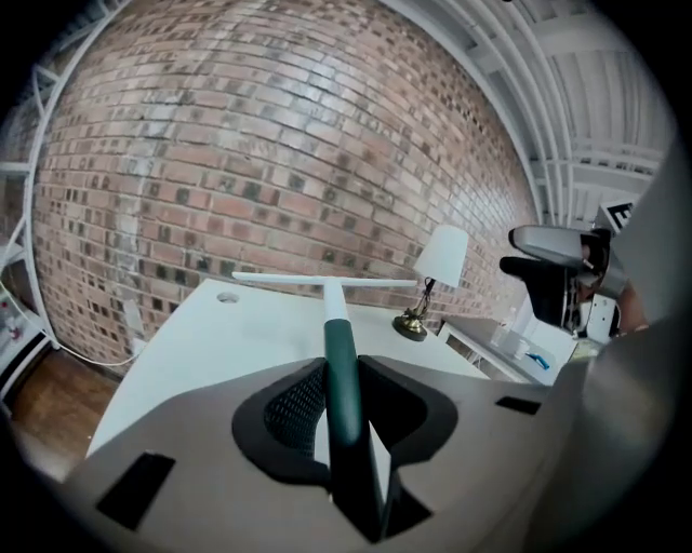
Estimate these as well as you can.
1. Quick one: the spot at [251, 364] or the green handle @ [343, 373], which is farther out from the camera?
The spot at [251, 364] is further.
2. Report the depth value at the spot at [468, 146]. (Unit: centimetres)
It's 60.4 centimetres away.
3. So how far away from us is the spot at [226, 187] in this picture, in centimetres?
I'd say 36.4 centimetres.
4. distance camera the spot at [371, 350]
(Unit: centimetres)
I'd estimate 38.4 centimetres.
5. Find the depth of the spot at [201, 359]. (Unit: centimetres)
The spot at [201, 359] sits about 19.0 centimetres away.
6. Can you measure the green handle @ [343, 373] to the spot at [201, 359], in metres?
The distance is about 0.248 metres.
